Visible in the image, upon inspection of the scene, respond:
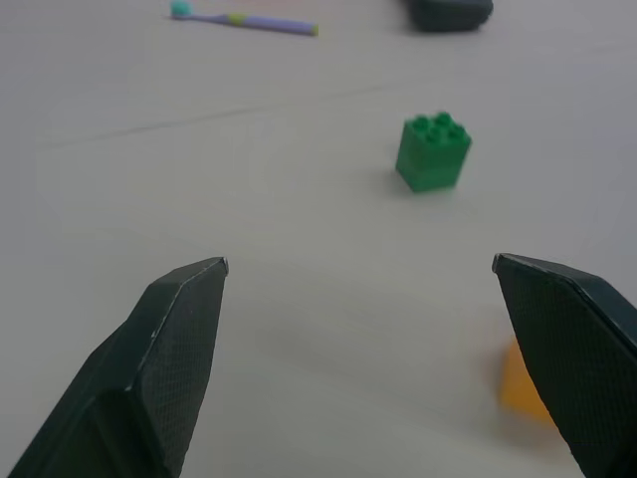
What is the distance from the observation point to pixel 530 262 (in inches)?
3.50

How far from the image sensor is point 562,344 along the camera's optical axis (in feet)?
0.239

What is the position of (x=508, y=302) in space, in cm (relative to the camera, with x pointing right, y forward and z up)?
(4.6, 9.4, -1.5)

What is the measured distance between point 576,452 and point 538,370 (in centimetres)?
1.5

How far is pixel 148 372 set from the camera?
5.9 centimetres

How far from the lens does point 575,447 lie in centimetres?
6.9

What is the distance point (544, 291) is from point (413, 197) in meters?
0.172

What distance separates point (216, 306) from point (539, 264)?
7.5cm

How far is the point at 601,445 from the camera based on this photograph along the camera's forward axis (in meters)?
0.063

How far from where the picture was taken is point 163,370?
6.3cm

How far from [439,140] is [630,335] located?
0.604ft

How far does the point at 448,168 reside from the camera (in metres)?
0.241

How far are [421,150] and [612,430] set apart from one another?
188 millimetres

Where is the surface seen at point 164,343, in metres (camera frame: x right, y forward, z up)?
(-0.025, 0.064, -0.017)

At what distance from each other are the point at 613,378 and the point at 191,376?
7.2 centimetres

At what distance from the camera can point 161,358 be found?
2.47 inches

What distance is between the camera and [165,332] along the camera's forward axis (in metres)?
0.064

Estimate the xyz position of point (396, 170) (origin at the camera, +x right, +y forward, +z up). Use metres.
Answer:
(0.053, 0.265, 0.047)
